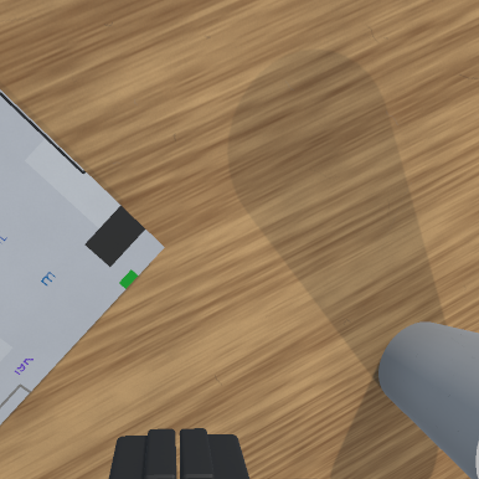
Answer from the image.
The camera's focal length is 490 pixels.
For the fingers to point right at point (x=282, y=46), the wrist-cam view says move up.
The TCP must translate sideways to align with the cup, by 13.6 centimetres to the right.
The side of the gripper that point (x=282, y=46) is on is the right.
